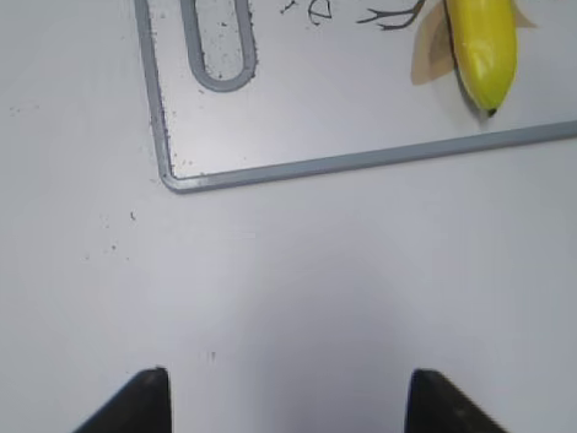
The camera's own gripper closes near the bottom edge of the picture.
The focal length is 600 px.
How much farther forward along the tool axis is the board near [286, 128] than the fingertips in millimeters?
267
